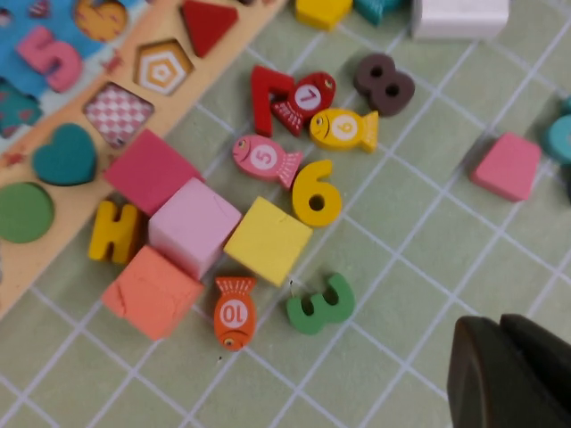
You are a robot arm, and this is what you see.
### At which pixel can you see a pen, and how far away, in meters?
I can't answer that: there isn't a pen in the photo.

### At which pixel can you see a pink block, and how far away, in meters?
<508, 164>, 0.320m

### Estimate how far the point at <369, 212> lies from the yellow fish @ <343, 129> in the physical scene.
roughly 0.051m

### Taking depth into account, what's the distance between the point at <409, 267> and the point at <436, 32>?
Just about 0.147m.

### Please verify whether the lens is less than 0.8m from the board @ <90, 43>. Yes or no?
Yes.

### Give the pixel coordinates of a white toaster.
I don't see any white toaster in this image.

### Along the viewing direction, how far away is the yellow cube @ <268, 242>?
Estimated at 0.286m.

